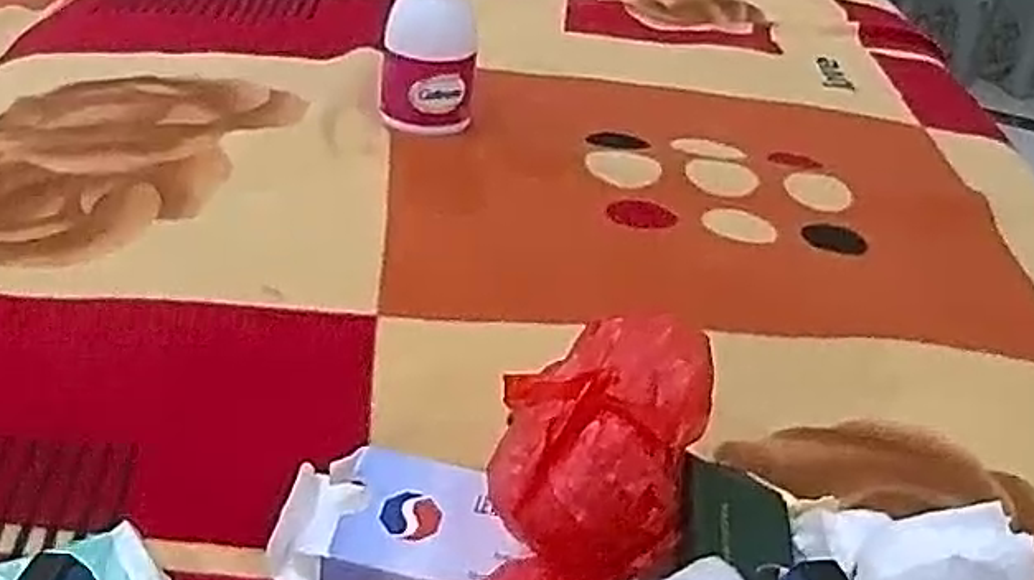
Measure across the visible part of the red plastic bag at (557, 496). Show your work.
True size ≈ 5.6 cm
Opposite edges: (486, 479), (680, 527)
Size in pixels = √((680 − 486)² + (527 − 479)²) = 200 px
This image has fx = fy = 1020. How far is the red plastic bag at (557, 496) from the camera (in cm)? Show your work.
Depth = focal length × true size / size in pixels = 1020 × 5.6 / 200 = 28.6 cm
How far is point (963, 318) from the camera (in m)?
0.43
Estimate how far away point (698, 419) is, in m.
0.28
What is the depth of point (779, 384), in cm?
38.4
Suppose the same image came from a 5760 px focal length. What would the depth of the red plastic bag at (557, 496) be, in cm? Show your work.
Depth = focal length × true size / size in pixels = 5760 × 5.6 / 200 = 161.3 cm
